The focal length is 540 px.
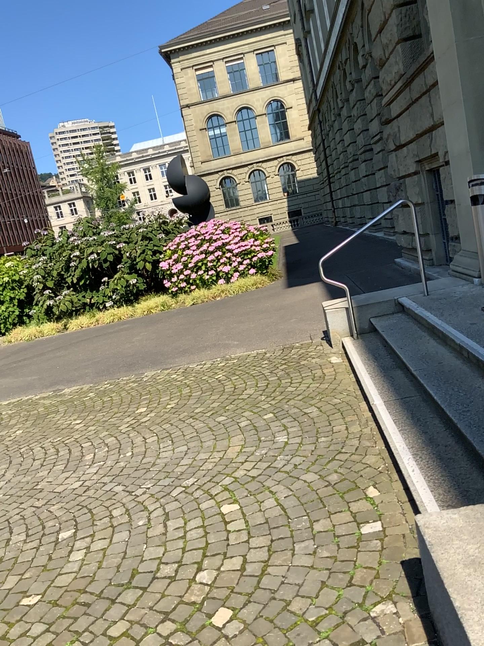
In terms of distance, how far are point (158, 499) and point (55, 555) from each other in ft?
2.10

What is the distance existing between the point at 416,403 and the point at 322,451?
2.35ft

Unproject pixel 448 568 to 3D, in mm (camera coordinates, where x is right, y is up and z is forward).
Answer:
(597, -722, 1543)

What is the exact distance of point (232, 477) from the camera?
11.0 ft

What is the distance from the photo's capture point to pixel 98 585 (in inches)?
99.3

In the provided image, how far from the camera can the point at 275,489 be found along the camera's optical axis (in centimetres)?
308

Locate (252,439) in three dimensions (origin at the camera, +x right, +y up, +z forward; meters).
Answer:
(0.08, -0.88, 3.87)

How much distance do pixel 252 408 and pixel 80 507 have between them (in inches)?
64.9

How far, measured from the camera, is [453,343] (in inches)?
157

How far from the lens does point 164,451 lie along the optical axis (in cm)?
392

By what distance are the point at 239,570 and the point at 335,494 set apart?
71cm

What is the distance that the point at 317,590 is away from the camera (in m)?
2.17

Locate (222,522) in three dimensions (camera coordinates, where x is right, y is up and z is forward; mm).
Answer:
(-100, -1092, 2848)

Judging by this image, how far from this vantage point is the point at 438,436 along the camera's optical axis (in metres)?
3.04

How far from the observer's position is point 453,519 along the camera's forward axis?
5.76 ft

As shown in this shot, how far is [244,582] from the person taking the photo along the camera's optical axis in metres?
2.32
